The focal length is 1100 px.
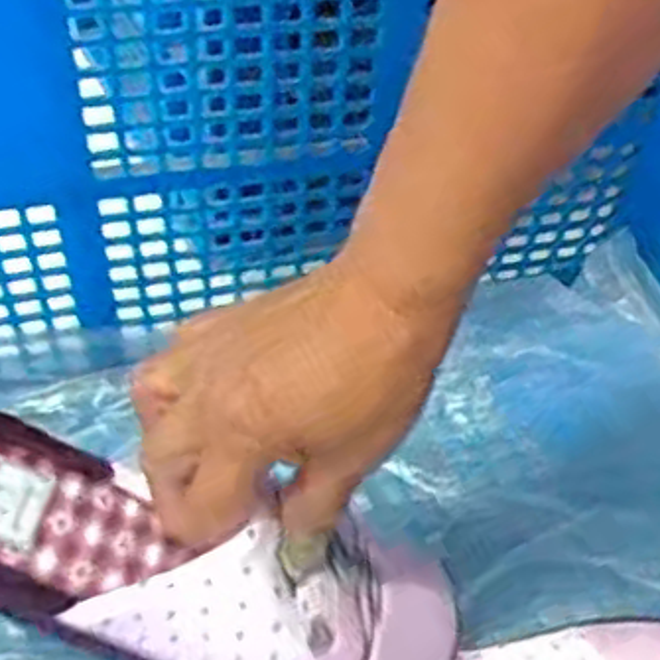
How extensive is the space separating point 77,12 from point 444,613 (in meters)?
0.30

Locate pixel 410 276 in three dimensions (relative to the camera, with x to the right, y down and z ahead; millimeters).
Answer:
(26, -17, 357)

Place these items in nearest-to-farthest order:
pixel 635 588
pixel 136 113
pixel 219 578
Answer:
pixel 219 578 → pixel 136 113 → pixel 635 588

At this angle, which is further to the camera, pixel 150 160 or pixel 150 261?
pixel 150 261

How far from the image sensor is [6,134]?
1.651 ft

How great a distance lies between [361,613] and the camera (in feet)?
1.48

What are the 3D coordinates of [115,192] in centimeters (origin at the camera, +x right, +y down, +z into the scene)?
(-10.6, -6.8, 54.5)

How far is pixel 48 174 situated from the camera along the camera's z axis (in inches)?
20.75

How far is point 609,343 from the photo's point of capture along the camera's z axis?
0.66m

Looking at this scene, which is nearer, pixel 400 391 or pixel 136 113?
pixel 400 391

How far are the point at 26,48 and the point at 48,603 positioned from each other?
0.759 ft

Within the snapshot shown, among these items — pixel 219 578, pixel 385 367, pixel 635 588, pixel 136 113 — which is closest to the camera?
pixel 385 367

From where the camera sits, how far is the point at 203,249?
1.934 feet

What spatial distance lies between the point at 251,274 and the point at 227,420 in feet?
0.76

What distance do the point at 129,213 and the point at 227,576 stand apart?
221mm

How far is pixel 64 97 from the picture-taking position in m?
0.49

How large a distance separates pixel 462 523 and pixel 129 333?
0.21 m

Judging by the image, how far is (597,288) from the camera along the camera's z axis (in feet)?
2.18

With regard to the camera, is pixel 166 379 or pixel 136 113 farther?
pixel 136 113

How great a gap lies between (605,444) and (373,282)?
31.8 cm

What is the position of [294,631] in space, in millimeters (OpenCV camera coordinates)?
(-13, 113, 417)

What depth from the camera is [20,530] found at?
44.0 cm

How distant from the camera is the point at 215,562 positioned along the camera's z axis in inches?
16.14
